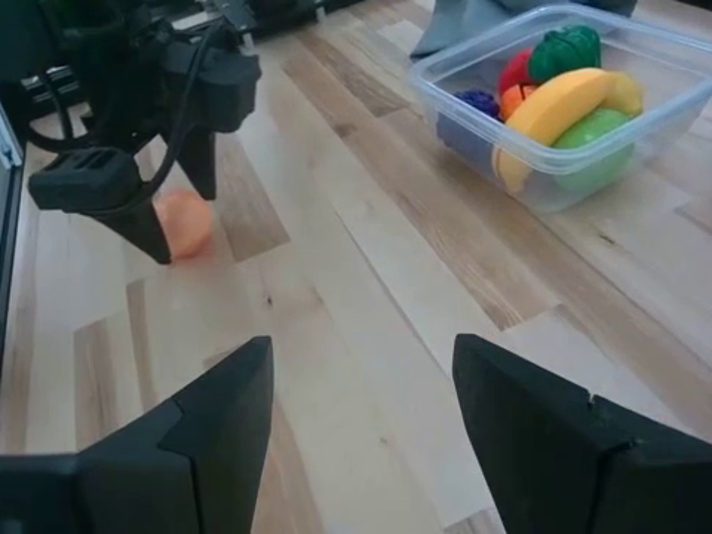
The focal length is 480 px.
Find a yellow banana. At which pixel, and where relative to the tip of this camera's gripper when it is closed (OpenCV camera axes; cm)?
(555, 109), offset (13.1, -12.5, 22.3)

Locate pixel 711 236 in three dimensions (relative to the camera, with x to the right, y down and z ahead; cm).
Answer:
(22.8, -2.0, 32.6)

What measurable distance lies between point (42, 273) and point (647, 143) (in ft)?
1.57

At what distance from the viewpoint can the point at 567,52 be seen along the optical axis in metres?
0.35

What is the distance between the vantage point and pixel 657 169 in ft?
1.23

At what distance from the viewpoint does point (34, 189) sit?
251 mm

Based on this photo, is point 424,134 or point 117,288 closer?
point 117,288

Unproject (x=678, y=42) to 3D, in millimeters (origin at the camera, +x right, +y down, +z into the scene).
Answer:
(226, -158, 356)

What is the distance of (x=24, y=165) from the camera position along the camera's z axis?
52.0 cm

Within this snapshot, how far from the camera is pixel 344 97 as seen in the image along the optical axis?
51.3 centimetres

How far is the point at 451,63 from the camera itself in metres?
0.40

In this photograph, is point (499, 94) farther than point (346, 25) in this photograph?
No

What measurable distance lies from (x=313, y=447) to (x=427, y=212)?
0.20 m

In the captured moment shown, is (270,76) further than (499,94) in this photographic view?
Yes

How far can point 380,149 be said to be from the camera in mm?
442

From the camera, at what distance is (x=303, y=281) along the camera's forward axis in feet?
1.14

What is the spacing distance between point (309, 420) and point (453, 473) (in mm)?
83

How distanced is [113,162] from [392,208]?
8.20 inches
